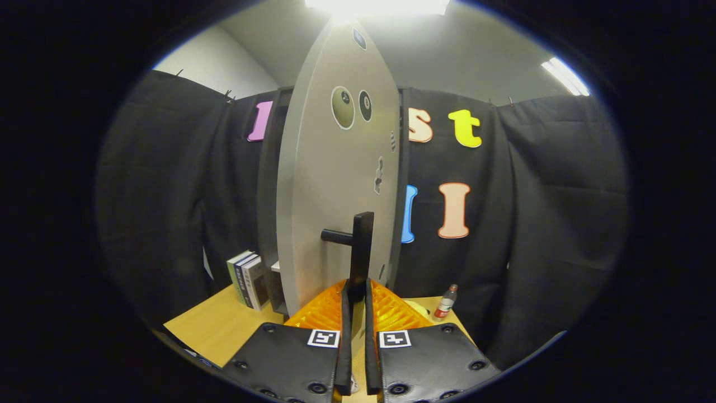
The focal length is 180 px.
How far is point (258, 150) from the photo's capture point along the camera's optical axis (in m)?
0.806

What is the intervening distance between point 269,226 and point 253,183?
498 millimetres

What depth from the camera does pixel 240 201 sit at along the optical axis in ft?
2.673

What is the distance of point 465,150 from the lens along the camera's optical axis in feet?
2.620

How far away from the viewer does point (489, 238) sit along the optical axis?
2.586 feet

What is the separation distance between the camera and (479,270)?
2.639 feet

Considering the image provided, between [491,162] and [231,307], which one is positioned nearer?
[231,307]

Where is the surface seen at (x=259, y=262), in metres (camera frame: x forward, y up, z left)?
(0.583, -0.229, 0.385)

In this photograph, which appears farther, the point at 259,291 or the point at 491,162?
the point at 491,162

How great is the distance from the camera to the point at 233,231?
817 mm

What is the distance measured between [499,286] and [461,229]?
49.8 cm

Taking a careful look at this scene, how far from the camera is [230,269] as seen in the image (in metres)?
0.533

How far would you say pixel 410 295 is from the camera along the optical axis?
2.832ft

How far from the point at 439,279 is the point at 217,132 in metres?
1.636

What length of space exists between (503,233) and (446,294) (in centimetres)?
51.0

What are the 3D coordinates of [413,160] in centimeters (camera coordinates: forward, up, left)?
(82.1, 26.4, -24.3)

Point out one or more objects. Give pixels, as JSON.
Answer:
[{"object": "handle", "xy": [361, 246]}]
